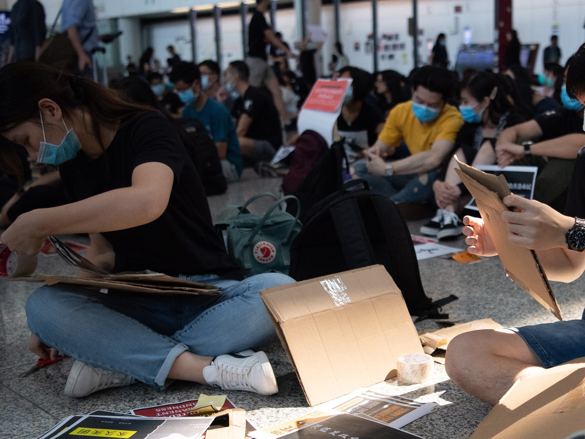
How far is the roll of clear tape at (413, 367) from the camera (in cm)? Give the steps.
Edge pixels: (396, 366), (433, 366)
Real size ≈ 10.3 cm
Size in the image = 433 − 396 = 37 px
Focal length ≈ 680 px
Distance = focal length × real size ÷ size in the image = 680 × 10.3 ÷ 37 = 189.3 cm
